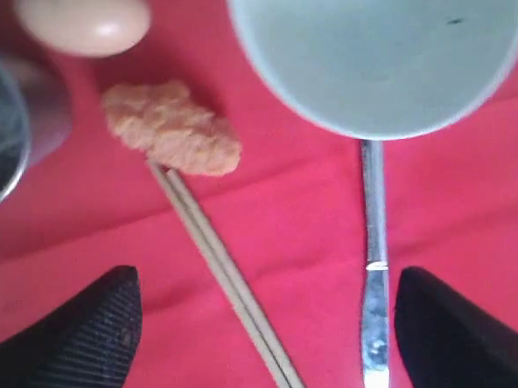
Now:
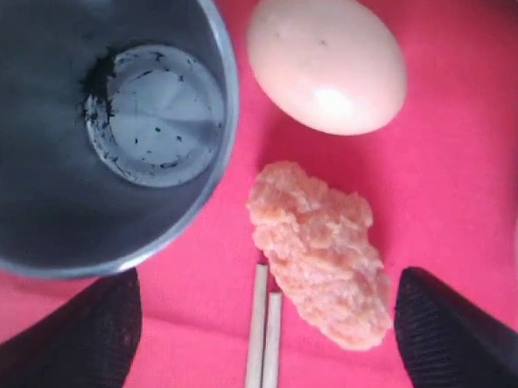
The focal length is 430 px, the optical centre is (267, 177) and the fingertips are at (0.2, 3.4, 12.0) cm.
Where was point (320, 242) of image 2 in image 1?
[158, 121]
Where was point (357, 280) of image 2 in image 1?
[198, 130]
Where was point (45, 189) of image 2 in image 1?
out of view
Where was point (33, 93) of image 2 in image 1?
out of view
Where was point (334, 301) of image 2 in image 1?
[194, 151]
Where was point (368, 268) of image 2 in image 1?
[202, 120]
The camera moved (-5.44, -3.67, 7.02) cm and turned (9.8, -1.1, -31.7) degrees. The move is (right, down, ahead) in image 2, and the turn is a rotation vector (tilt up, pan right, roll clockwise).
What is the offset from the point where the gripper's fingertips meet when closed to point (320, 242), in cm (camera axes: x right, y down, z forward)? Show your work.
In image 1: (158, 121)
Lens distortion: small
With the camera's turn undone = (158, 121) rotated by (-9.8, 1.1, 31.7) degrees = (193, 146)
Parallax in x = 193 - 320 = -127 px
Pixels from centre = 193 - 267 = -74 px
Depth = (focal length * move right - pixels from centre * move ahead) / parallax = (430 * (-5.44) - (-74) * 7.02) / (-127) = (-2339.2 - (-519.48)) / (-127) = -1819.72 / (-127) = 14.3 cm
Right of the camera = (x - centre x) * depth / focal length = (320 - 267) * 14.3 / 430 = 1.8 cm
Down from the camera = (y - centre y) * depth / focal length = (242 - 177) * 14.3 / 430 = 2.2 cm
From the fingertips = (right, down, depth) - fingertips = (1.8, 2.2, 14.3) - (0.2, 3.4, 12.0) = (1.6, -1.2, 2.3) cm
Would closing now pinch that exact spot? no
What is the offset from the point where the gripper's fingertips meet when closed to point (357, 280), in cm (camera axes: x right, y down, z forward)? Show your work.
In image 1: (198, 130)
Lens distortion: small
With the camera's turn undone = (198, 130) rotated by (-9.8, 1.1, 31.7) degrees = (222, 173)
Parallax in x = 222 - 357 = -135 px
Pixels from centre = 222 - 267 = -45 px
Depth = (focal length * move right - pixels from centre * move ahead) / parallax = (430 * (-5.44) - (-45) * 7.02) / (-135) = (-2339.2 - (-315.9)) / (-135) = -2023.3 / (-135) = 15.0 cm
Right of the camera = (x - centre x) * depth / focal length = (357 - 267) * 15.0 / 430 = 3.1 cm
Down from the camera = (y - centre y) * depth / focal length = (280 - 177) * 15.0 / 430 = 3.6 cm
From the fingertips = (right, down, depth) - fingertips = (3.1, 3.6, 15.0) - (0.2, 3.4, 12.0) = (2.9, 0.2, 3.0) cm
Would closing now pinch that exact spot? no
